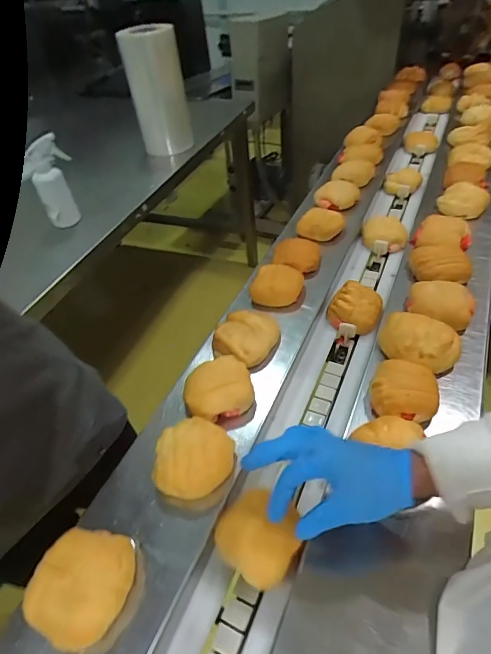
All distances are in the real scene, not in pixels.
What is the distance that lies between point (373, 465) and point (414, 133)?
1179 millimetres

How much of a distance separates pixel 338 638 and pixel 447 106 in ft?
5.149

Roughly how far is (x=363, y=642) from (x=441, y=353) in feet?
1.156

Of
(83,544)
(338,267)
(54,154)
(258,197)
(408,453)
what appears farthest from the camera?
(258,197)

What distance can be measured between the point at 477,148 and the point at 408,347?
0.713 metres

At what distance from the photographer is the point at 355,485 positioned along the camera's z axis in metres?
0.366

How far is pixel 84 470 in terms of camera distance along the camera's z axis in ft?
1.962

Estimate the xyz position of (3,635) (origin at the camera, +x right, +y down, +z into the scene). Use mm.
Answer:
(-253, 323, 414)

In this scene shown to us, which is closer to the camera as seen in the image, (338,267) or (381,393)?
(381,393)

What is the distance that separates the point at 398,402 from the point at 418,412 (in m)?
0.026

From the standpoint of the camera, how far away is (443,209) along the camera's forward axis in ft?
2.723

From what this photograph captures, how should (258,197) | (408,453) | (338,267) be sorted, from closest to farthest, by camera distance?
1. (408,453)
2. (338,267)
3. (258,197)

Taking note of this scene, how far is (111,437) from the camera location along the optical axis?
0.638m

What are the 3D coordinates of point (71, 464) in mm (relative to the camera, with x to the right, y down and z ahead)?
(-256, 201, 581)

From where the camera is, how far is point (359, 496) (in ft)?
1.193

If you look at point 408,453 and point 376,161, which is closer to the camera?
point 408,453

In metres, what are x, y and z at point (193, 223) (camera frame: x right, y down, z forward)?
(-0.316, -0.622, 2.392)

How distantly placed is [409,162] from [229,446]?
1032 millimetres

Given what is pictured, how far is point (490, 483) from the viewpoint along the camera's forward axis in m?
0.330

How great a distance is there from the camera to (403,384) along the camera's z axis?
50.9 centimetres

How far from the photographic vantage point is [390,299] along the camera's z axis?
74.6cm

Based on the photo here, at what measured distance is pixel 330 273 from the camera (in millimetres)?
767

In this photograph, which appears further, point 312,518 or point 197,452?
point 197,452
